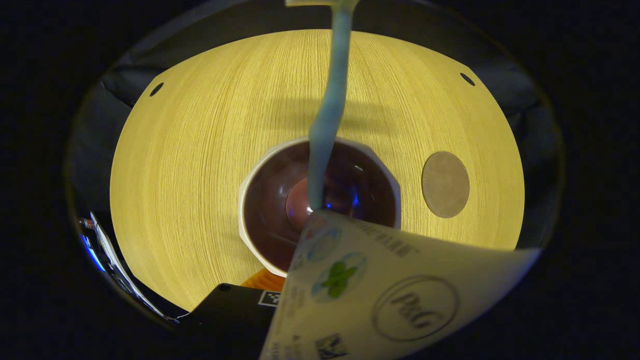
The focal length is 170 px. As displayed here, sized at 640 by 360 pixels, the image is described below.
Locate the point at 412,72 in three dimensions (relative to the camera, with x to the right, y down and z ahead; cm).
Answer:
(23.9, -32.0, 28.8)

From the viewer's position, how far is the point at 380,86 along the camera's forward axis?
0.907 feet

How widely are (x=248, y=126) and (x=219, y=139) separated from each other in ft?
0.205

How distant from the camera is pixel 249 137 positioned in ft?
0.841

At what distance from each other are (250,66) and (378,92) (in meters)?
0.293

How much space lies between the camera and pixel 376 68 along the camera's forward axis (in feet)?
0.933

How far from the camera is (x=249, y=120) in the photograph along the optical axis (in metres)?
0.260

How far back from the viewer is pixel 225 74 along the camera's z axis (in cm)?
26.9

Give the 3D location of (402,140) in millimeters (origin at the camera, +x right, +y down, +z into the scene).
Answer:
(150, -81, 267)

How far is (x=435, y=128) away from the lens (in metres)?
0.272

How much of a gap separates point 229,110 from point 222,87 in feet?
0.306

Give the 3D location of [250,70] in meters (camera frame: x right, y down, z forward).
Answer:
(-0.158, -0.282, 0.271)

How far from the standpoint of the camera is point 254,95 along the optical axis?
0.266 meters

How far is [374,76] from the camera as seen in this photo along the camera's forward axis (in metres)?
0.279

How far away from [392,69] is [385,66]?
18 millimetres

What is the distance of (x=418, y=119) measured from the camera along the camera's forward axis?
10.74 inches
